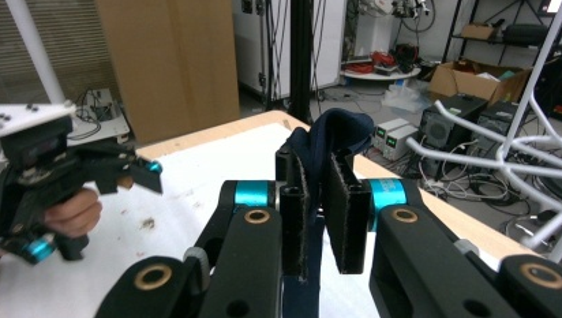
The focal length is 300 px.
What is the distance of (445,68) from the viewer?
2.38 meters

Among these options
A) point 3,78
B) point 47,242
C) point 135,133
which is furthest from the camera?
point 3,78

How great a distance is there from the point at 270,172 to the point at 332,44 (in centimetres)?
218.5

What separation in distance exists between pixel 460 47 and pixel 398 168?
1.91 metres

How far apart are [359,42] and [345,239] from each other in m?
3.25

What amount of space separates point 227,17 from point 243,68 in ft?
1.93

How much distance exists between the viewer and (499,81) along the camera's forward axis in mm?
2052

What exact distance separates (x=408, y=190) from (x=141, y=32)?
1897mm

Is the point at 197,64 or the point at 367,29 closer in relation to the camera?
the point at 197,64

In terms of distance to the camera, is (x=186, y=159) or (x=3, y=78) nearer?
(x=186, y=159)

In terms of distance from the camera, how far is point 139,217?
43.3 cm

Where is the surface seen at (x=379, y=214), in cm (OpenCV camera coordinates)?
(2.4, 1.3, 7.1)

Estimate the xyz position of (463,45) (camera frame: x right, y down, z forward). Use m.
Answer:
(1.734, -1.079, 2.793)

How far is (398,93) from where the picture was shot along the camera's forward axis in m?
2.61

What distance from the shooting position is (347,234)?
84 millimetres

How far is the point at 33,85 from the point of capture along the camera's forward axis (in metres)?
2.34

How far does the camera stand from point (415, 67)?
2982mm

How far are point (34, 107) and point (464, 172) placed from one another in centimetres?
185.0

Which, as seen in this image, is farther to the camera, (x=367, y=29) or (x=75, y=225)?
(x=367, y=29)

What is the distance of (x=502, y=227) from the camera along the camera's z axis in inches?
52.10

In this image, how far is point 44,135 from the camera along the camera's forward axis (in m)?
0.26

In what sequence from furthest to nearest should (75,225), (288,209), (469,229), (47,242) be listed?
(469,229) → (75,225) → (47,242) → (288,209)

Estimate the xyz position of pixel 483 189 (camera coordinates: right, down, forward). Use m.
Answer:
(1.059, 0.157, 1.539)
